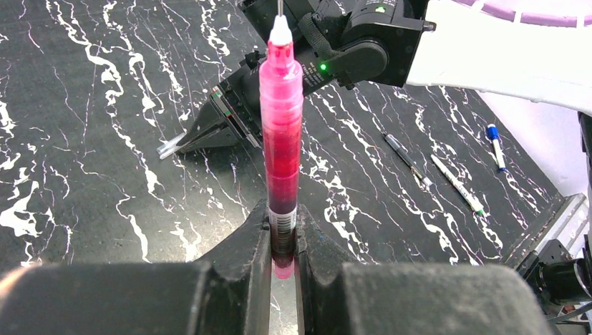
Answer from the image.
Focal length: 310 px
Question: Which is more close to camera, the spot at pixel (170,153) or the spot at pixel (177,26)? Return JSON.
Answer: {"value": "spot at pixel (170,153)"}

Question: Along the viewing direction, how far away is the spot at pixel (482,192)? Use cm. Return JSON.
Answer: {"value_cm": 57.1}

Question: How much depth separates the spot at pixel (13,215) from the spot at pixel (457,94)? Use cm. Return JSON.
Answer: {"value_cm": 39.9}

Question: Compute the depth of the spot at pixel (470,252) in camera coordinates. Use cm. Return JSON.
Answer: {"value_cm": 49.7}

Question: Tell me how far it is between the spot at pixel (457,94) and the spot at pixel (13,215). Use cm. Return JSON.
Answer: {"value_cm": 77.4}

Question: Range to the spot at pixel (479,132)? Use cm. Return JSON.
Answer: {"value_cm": 65.7}

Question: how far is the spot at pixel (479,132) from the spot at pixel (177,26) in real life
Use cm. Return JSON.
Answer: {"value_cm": 61.5}

